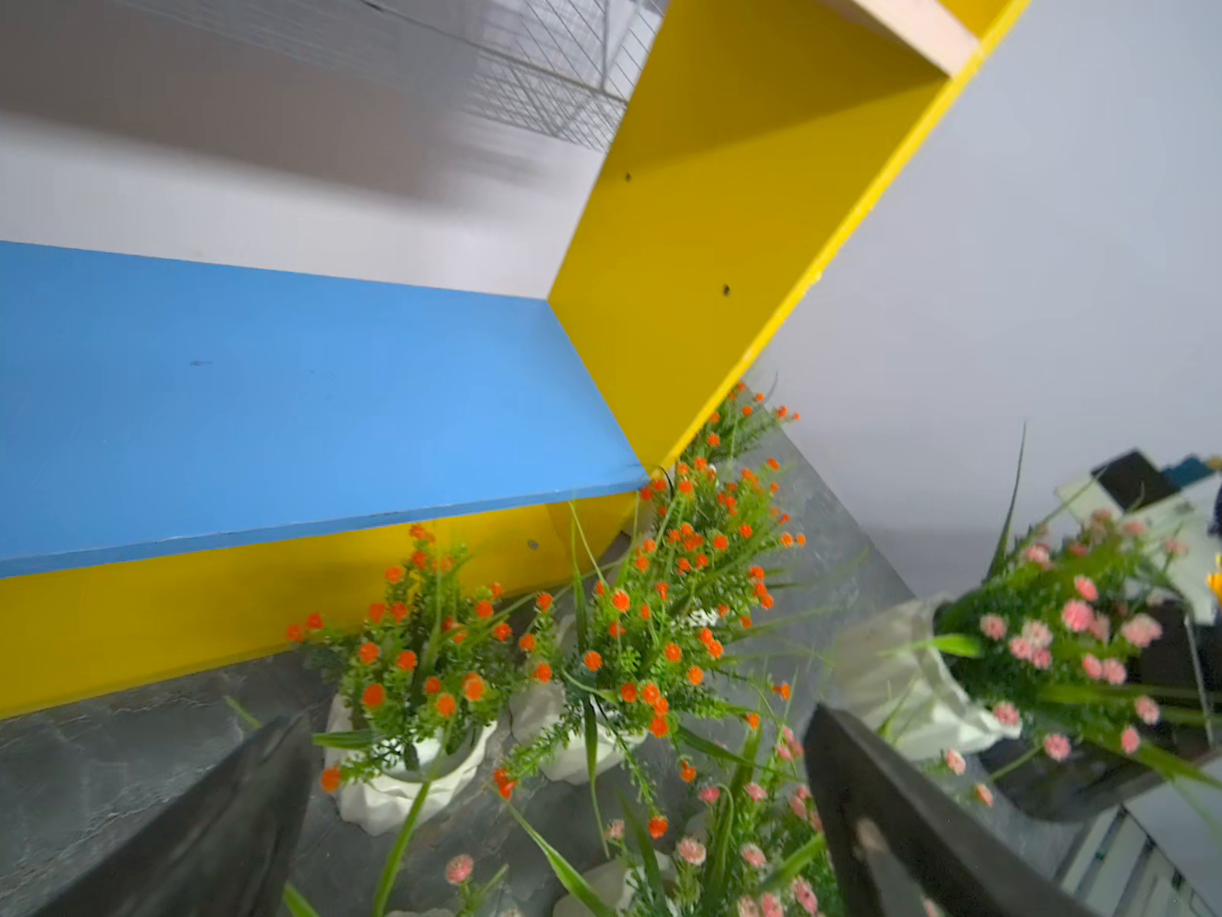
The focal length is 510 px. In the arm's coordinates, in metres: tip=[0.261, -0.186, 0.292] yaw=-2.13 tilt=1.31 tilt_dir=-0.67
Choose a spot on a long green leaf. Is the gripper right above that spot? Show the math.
Long green leaf: at (413, 816)
Going straight down, the gripper lands at: (406, 885)
Error right in the picture ≈ -0.001 m
Error up in the picture ≈ 0.021 m
Picture right, in the arm's axes = (cos(yaw), sin(yaw)) = (cos(-2.13), sin(-2.13)) = (-0.531, -0.848)
Picture up, in the arm's axes = (-sin(yaw), cos(yaw)) = (0.848, -0.531)
Move = error right * picture right + error up * picture up = -0.001 * (-0.531, -0.848) + 0.021 * (0.848, -0.531) = (0.018, -0.010) m
New position = tip + move = (0.261, -0.186) + (0.018, -0.010) = (0.279, -0.196) m
Length of the move = sqrt(0.018^2 + (-0.010)^2) = 0.021 m
Lined up (within 0.02 m)? 0.021 >= 0.02, so no
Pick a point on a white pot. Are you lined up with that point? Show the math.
White pot: at (881, 679)
Going straight down, the gripper lands at: (406, 885)
Error right in the picture ≈ 0.290 m
Error up in the picture ≈ 0.115 m
Picture right, in the arm's axes = (cos(yaw), sin(yaw)) = (cos(-2.13), sin(-2.13)) = (-0.531, -0.848)
Picture up, in the arm's axes = (-sin(yaw), cos(yaw)) = (0.848, -0.531)
Move = error right * picture right + error up * picture up = 0.290 * (-0.531, -0.848) + 0.115 * (0.848, -0.531) = (-0.056, -0.307) m
New position = tip + move = (0.261, -0.186) + (-0.056, -0.307) = (0.205, -0.493) m
Length of the move = sqrt((-0.056)^2 + (-0.307)^2) = 0.312 m
Lined up (within 0.02 m)? 0.312 >= 0.02, so no
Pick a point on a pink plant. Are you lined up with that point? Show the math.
Pink plant: at (1074, 613)
Going straight down, the gripper lands at: (406, 885)
Error right in the picture ≈ 0.307 m
Error up in the picture ≈ 0.106 m
Picture right, in the arm's axes = (cos(yaw), sin(yaw)) = (cos(-2.13), sin(-2.13)) = (-0.531, -0.848)
Picture up, in the arm's axes = (-sin(yaw), cos(yaw)) = (0.848, -0.531)
Move = error right * picture right + error up * picture up = 0.307 * (-0.531, -0.848) + 0.106 * (0.848, -0.531) = (-0.073, -0.317) m
New position = tip + move = (0.261, -0.186) + (-0.073, -0.317) = (0.188, -0.503) m
Length of the move = sqrt((-0.073)^2 + (-0.317)^2) = 0.325 m
Lined up (within 0.02 m)? 0.325 >= 0.02, so no
